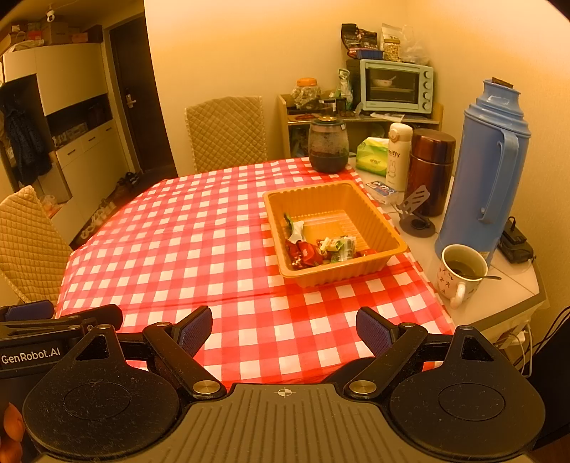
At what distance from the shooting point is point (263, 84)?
4.479ft

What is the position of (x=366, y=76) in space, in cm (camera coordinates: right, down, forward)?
(42.2, -87.2, 112.2)

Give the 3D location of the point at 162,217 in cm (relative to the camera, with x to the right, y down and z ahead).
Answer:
(-33.4, -8.0, 67.9)

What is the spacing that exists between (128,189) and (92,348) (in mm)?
3183

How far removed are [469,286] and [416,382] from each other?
0.378 meters

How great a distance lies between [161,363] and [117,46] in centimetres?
375.3

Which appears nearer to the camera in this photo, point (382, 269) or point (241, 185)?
point (382, 269)

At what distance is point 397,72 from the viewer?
3.632 feet

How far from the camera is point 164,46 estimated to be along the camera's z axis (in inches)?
44.91

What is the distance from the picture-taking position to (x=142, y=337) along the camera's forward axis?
0.084 m

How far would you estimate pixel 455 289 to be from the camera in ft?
1.157

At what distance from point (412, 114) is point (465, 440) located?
161.3cm

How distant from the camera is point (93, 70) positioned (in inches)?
75.01

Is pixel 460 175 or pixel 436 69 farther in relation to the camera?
pixel 436 69

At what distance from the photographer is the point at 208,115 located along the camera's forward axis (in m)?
1.264

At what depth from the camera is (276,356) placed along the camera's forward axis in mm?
350

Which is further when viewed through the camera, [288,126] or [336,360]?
[288,126]

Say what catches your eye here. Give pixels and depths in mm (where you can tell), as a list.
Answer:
- dark jar (328, 146): 731 mm
- blue thermos (488, 171): 304 mm
- spoon (490, 277)
- white bottle (397, 157): 621 mm
- orange plastic tray (381, 217): 476 mm
- brown flask (431, 171): 514 mm
